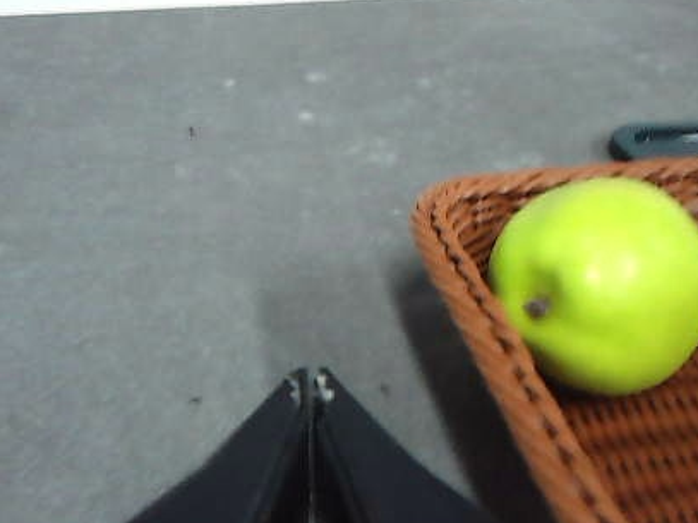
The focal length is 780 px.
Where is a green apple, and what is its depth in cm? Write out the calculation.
Pixel: (606, 280)
Endpoints: (543, 194), (677, 370)
Apparent span = √((677 − 543)² + (370 − 194)²) = 221 px
Actual span ≈ 7.2 cm
Depth = focal length × actual span ÷ apparent span = 780 × 7.2 ÷ 221 = 25.4 cm
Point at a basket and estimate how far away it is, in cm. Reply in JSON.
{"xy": [505, 357], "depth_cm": 22.3}
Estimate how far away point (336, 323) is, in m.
0.340
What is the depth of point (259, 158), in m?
0.471
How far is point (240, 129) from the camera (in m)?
0.507
